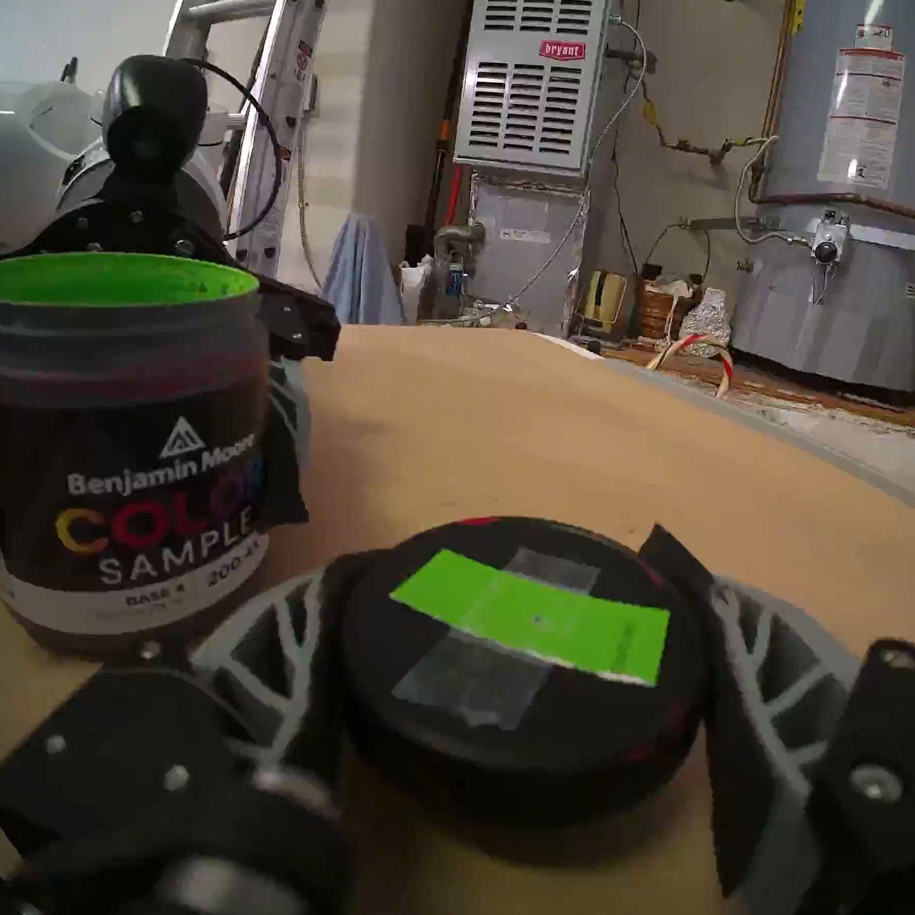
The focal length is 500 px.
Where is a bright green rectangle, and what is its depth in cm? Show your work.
Location: (569, 628)
Endpoints: (406, 580), (662, 650)
Size in pixels = √((662 - 406)² + (650 - 580)²) = 265 px
Physical size ≈ 5.0 cm
Distance = focal length × physical size / size in pixels = 500 × 5.0 / 265 = 9.4 cm
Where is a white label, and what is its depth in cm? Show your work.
Location: (506, 235)
Endpoints: (499, 233), (552, 238)
Size in pixels = √((552 - 499)² + (238 - 233)²) = 53 px
Physical size ≈ 16.4 cm
Distance = focal length × physical size / size in pixels = 500 × 16.4 / 53 = 154.7 cm
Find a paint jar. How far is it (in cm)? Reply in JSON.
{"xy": [108, 377], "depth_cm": 8.2}
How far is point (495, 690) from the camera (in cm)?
7.5
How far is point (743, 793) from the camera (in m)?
0.065
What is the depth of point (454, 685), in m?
0.075
